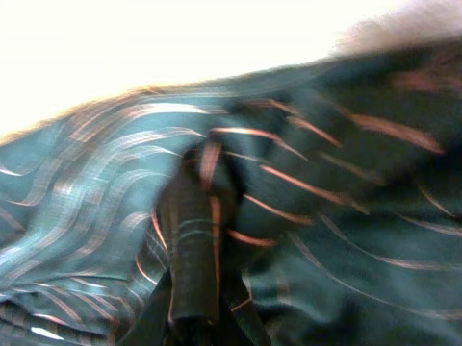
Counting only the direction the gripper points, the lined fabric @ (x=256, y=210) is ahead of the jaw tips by 1.0 in.
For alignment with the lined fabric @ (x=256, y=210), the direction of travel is right.
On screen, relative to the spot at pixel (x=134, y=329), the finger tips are higher.
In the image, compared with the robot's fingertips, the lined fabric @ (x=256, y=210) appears higher.
